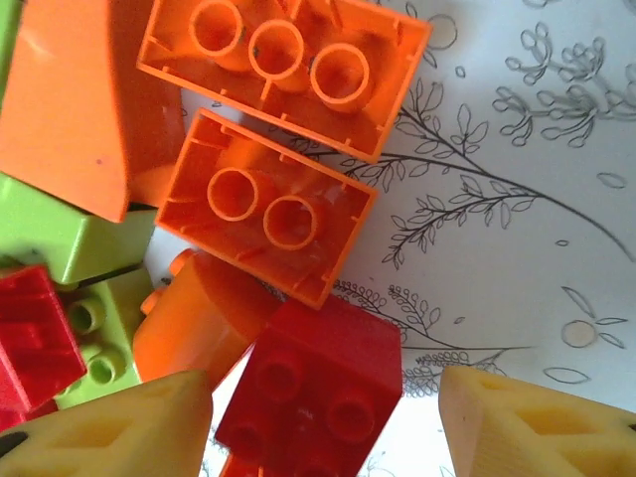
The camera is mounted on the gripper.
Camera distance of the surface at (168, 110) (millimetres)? 110
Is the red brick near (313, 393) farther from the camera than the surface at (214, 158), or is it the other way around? surface at (214, 158)
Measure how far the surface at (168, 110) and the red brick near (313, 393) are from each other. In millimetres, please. 85
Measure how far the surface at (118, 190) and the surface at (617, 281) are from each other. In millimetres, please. 128
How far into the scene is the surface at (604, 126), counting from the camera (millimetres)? 98
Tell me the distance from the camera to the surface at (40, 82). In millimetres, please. 90
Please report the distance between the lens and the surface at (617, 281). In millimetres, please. 102
